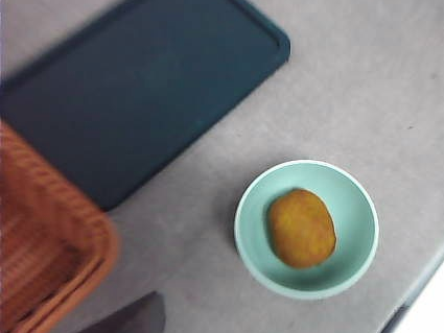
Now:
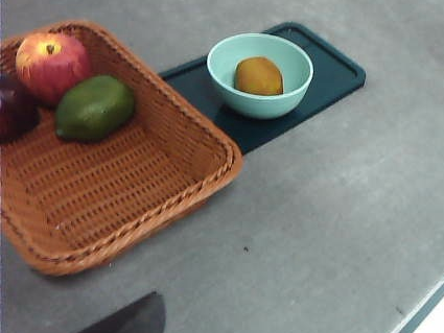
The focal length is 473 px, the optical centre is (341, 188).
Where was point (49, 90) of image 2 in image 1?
out of view
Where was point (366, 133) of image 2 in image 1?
[291, 137]
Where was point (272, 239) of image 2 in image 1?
[175, 314]
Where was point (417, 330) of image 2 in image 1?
out of view
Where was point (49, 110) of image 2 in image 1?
out of view
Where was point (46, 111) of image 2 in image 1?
out of view
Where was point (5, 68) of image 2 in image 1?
out of view
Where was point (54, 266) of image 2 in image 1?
out of view
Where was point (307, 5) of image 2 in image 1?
out of view
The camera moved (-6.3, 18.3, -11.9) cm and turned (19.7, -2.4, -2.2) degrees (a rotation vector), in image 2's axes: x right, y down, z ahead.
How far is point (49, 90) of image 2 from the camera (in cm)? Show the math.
Same point in image 1: out of view, so can't triangulate
Estimated depth ≈ 47.9 cm
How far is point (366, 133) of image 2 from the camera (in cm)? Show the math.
Same point in image 1: (291, 137)
Lens distortion: small
With the camera's turn undone = (291, 137) rotated by (-19.7, 2.4, 2.2) degrees = (309, 300)
Disparity in y = 300 - 133 = 167 px
Pixels from centre = 300 - 188 = 112 px
Depth = (focal length × move down - pixels from centre × move ahead) / disparity = (473 × 18.3 - 112 × (-11.9)) / 167 = (8655.9 - (-1332.8)) / 167 = 9988.7 / 167 = 59.8 cm
